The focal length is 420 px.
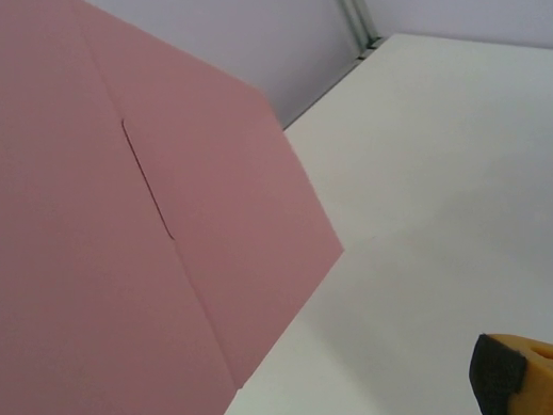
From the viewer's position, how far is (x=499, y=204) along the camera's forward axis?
0.412 meters

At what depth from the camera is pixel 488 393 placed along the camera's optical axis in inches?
3.61

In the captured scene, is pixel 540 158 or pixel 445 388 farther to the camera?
pixel 540 158

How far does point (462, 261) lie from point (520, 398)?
1.105ft

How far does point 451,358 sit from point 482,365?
11.13 inches

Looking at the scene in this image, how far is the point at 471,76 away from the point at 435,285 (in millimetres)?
312

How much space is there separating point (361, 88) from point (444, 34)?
144 millimetres

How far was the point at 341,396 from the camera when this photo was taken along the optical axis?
0.368 m

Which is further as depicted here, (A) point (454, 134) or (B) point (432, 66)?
(B) point (432, 66)

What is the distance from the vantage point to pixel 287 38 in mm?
716

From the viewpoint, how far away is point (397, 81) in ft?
2.047

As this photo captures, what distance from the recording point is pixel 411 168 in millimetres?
500

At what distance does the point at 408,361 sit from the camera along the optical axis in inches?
14.14

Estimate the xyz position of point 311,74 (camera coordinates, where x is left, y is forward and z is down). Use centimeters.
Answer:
(-6.4, 76.6, -24.6)

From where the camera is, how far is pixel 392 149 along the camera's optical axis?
537 mm

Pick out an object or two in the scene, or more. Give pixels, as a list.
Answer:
- short curved slit (146,175)

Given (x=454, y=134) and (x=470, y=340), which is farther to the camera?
(x=454, y=134)

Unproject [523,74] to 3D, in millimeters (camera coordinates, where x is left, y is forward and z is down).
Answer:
(-299, 506, -161)
